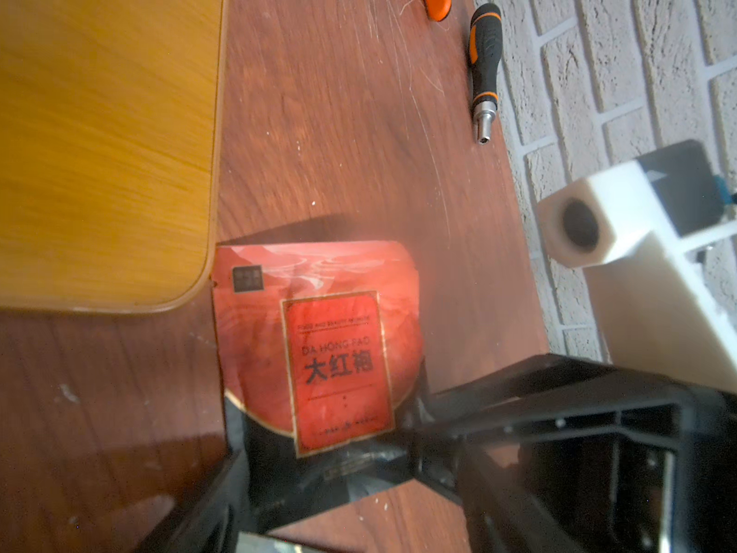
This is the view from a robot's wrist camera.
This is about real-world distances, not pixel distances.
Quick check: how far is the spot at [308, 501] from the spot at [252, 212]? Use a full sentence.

The spot at [308, 501] and the spot at [252, 212] are 0.099 m apart.

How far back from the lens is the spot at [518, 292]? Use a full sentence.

The spot at [518, 292] has a depth from the camera of 0.379 m.

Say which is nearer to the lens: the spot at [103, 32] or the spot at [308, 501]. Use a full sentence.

Between the spot at [308, 501] and the spot at [103, 32], the nearer to the camera turns out to be the spot at [103, 32].

